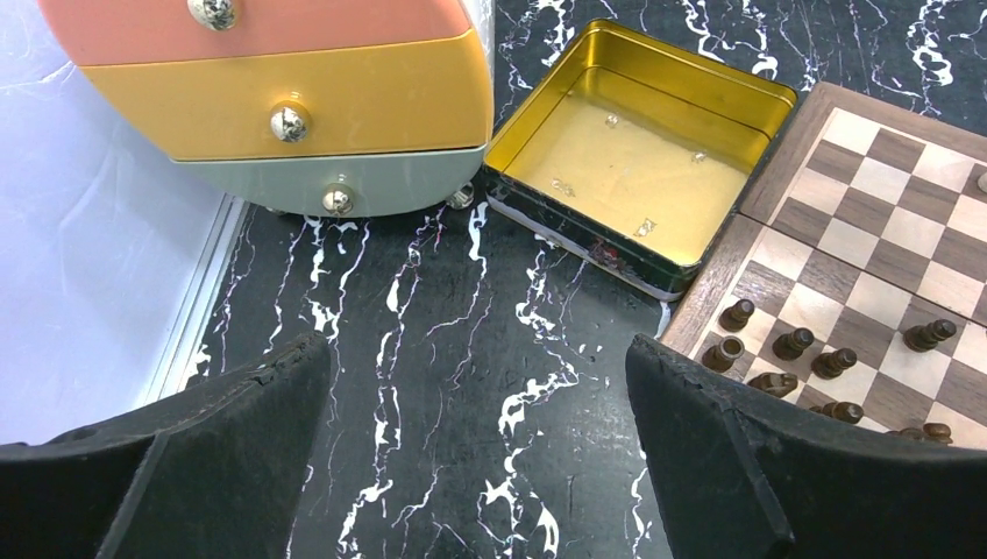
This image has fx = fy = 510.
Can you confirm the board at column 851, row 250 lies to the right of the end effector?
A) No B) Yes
B
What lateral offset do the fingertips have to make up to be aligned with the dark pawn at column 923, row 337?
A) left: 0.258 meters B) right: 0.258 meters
B
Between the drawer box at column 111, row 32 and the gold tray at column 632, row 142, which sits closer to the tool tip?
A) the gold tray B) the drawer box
B
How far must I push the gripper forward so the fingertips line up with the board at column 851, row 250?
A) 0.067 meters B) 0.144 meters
B
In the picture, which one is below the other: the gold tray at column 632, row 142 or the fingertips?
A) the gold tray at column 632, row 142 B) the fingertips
B
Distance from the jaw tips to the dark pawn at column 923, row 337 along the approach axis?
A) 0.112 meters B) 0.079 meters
B
